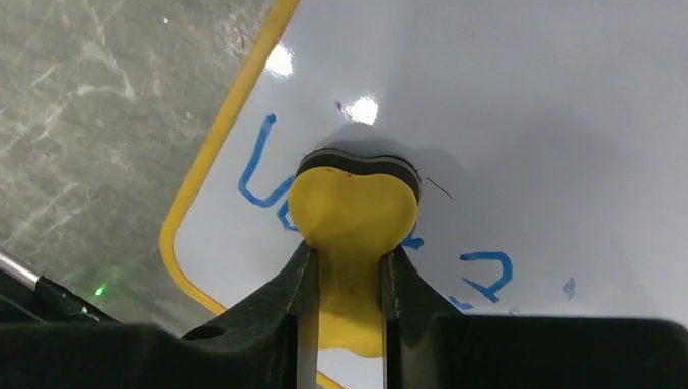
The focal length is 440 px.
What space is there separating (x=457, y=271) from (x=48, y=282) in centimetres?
19.5

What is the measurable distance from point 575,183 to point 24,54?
0.627ft

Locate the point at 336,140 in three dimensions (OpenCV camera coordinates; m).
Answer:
(-0.002, -0.017, 0.142)

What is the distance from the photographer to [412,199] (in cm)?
12.1

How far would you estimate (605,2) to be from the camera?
104 millimetres

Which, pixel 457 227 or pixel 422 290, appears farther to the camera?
pixel 457 227

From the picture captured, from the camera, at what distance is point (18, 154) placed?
186 mm

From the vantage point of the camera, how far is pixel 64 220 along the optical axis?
19.7 centimetres

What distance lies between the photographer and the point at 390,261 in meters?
0.118

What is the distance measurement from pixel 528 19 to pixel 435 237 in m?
0.072

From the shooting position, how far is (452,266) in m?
0.150

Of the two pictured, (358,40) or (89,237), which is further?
(89,237)

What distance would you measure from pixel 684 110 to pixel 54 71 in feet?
0.659

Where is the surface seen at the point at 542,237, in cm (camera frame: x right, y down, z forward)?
(6.3, 1.4, 13.5)

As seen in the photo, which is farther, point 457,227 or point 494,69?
point 457,227

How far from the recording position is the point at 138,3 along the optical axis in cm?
14.2

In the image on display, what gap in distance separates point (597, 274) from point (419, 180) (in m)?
0.065

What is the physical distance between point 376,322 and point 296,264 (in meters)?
0.040

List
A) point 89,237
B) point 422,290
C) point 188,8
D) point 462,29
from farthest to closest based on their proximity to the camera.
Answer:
point 89,237, point 188,8, point 462,29, point 422,290

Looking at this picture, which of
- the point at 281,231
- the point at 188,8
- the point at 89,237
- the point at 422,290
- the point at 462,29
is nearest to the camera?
the point at 422,290

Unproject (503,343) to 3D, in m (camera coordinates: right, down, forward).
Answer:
(0.012, 0.011, 0.032)

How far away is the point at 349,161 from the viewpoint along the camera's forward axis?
127 millimetres

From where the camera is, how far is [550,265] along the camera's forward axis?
139 millimetres
